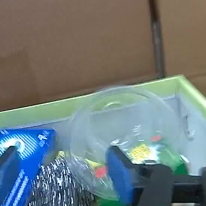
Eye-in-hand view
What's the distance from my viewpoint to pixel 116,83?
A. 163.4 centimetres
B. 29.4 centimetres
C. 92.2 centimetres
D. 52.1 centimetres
B.
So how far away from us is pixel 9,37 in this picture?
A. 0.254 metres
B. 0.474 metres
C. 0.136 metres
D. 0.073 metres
A.
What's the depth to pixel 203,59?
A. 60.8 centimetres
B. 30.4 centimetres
B.
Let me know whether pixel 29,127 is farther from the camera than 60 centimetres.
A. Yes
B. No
B.
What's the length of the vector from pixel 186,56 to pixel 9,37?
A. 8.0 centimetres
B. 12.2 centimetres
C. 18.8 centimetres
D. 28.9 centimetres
C.
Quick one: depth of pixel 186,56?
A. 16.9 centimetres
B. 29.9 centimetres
B.
